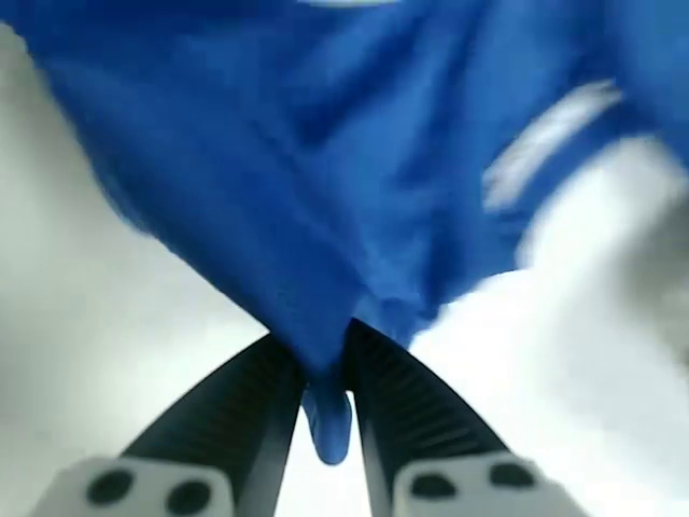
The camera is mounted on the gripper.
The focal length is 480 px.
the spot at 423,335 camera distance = 18.0 centimeters
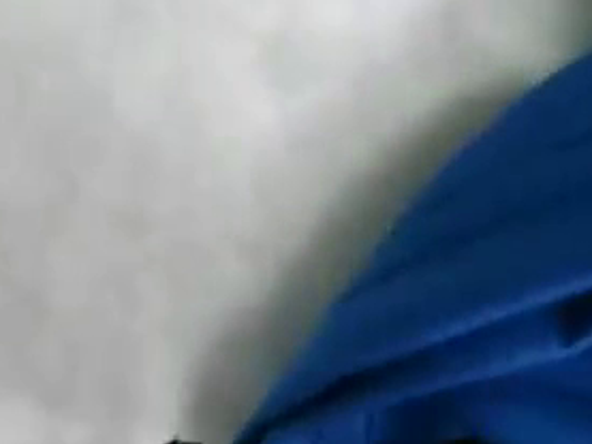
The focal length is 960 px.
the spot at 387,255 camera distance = 11.8 centimeters
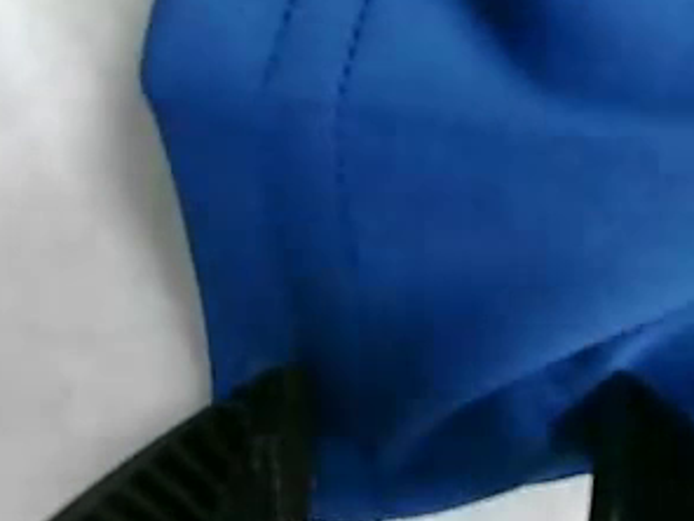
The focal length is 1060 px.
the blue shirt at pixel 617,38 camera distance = 10.8 centimeters
